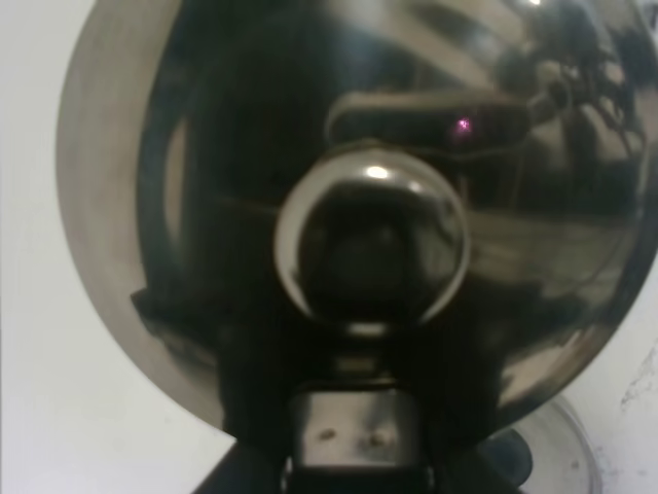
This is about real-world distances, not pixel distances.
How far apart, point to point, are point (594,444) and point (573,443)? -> 0.009 m.
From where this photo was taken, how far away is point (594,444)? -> 0.264 m.
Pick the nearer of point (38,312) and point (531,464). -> Point (531,464).
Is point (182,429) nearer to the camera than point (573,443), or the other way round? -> Point (573,443).
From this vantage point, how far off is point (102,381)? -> 0.423 m.
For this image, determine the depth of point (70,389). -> 0.441 m.
